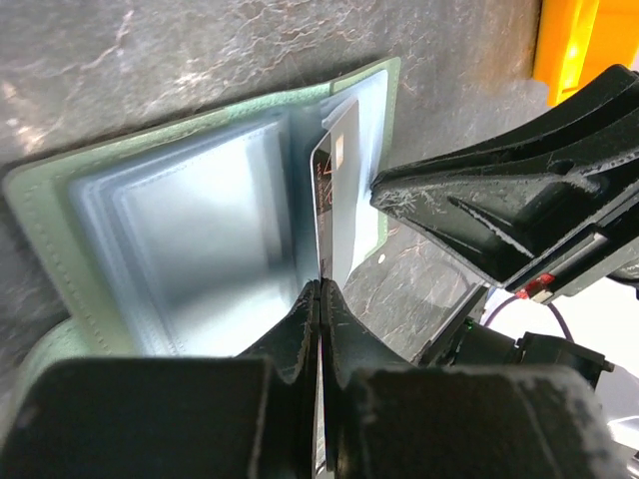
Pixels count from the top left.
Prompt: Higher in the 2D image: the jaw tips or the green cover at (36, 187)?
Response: the green cover at (36, 187)

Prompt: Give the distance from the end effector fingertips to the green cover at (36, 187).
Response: approx. 9 cm

